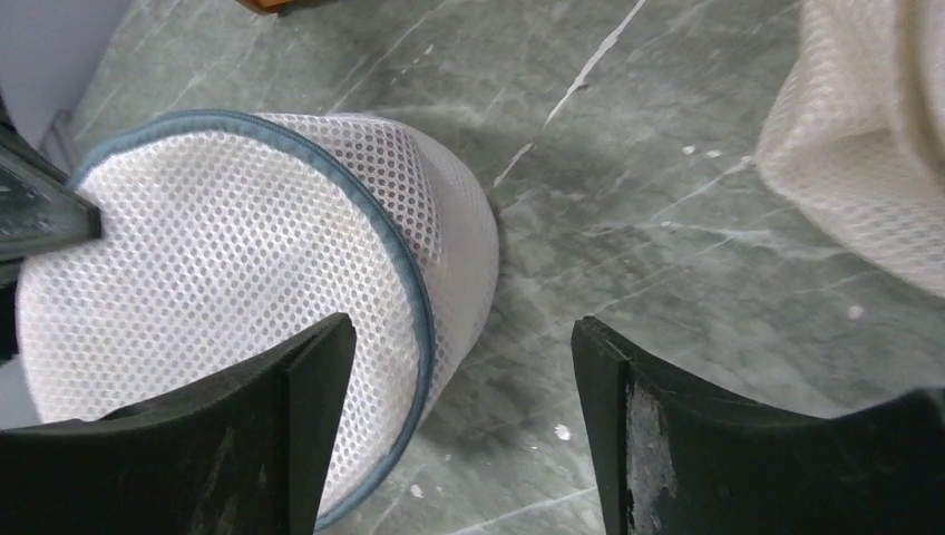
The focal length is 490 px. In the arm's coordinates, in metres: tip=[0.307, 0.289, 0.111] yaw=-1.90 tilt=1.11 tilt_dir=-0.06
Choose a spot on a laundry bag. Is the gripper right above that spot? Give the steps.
Laundry bag: pixel (286, 220)
Where the gripper would land: (569, 335)
Error right in the image ≈ -0.064 m
Error up in the image ≈ 0.037 m
Image right, in the arm's axes = (cos(yaw), sin(yaw)) = (cos(-1.90), sin(-1.90)) = (-0.323, -0.946)
Image up, in the arm's axes = (-sin(yaw), cos(yaw)) = (0.946, -0.323)
Move = error right × image right + error up × image up = -0.064 × (-0.323, -0.946) + 0.037 × (0.946, -0.323) = (0.056, 0.049) m
Goal = tip + move = (0.307, 0.289) + (0.056, 0.049) = (0.363, 0.338) m
Length of the move = √(0.056² + 0.049²) = 0.074 m
Lined up (within 0.02 m)? 0.074 ≥ 0.02, so no
